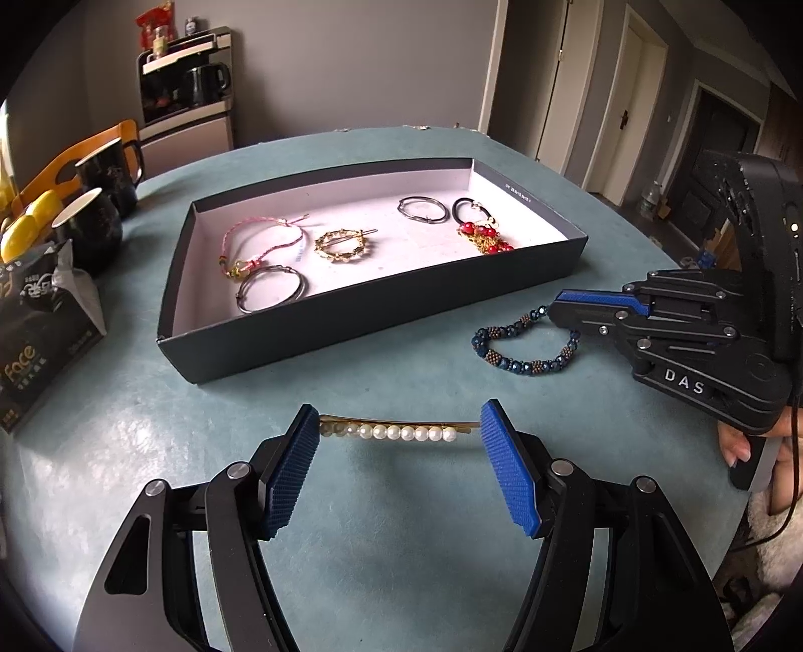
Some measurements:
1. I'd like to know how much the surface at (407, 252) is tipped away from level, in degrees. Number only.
1
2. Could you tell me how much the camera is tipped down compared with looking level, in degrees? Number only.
48
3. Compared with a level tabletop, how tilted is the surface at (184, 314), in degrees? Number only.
86
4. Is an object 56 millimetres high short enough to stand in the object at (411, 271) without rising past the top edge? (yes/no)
no
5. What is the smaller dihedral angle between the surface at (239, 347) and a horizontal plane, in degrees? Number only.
88
